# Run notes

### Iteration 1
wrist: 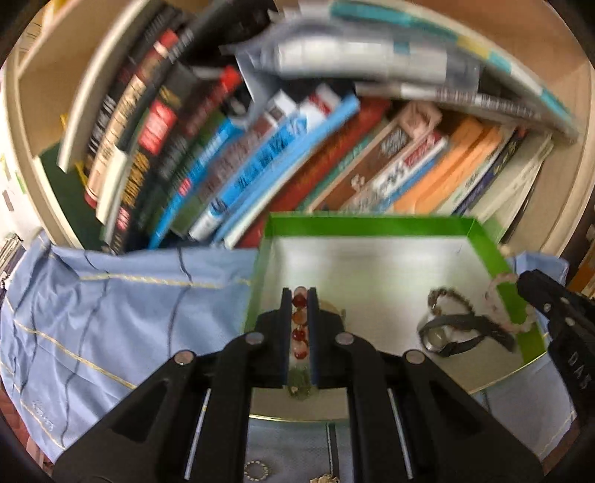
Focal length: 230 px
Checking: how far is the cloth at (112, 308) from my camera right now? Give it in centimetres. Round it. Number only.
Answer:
23

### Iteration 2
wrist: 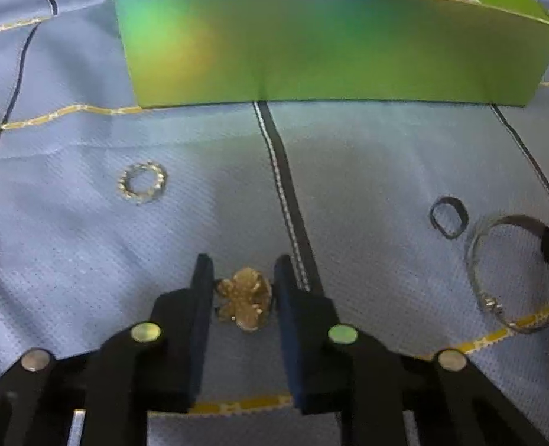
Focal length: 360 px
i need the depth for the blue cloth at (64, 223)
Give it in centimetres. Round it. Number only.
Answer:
14
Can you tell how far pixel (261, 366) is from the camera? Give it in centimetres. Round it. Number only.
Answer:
13

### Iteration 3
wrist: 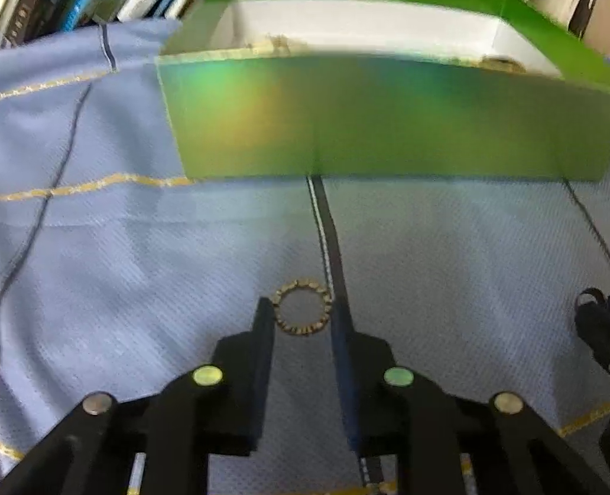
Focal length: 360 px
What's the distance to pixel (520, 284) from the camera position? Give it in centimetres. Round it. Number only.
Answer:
15
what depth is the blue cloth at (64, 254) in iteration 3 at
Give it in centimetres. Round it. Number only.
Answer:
16
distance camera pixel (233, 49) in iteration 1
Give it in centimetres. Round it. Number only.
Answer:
13
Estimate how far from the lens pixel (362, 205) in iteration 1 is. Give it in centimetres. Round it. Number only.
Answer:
25
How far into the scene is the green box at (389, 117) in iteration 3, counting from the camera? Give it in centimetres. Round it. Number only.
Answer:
16
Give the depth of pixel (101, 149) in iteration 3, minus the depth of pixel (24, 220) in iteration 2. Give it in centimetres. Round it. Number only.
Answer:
6
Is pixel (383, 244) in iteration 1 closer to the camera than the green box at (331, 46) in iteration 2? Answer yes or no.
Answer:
No.
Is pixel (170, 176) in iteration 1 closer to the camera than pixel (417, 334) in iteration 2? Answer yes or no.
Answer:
No.
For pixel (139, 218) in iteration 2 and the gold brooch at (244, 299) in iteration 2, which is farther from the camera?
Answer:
pixel (139, 218) in iteration 2
